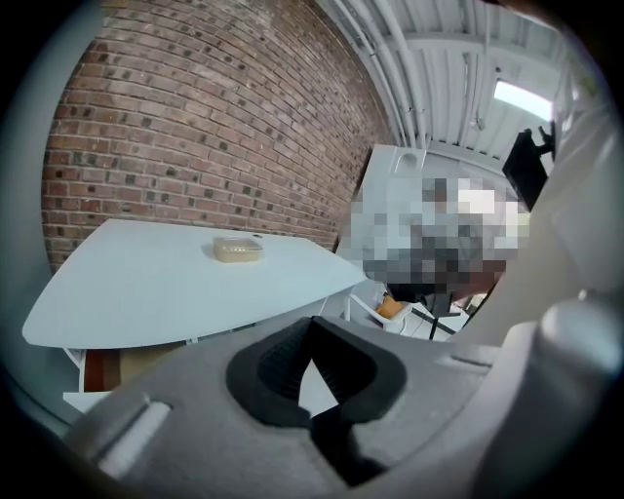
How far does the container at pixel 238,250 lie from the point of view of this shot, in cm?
about 44.6 cm
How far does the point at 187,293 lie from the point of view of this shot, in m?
about 0.249 m
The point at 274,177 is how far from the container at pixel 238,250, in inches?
about 22.3 in
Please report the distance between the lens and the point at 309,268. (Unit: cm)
about 62.1 cm
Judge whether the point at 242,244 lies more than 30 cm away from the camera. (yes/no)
yes
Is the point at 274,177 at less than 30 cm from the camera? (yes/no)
no
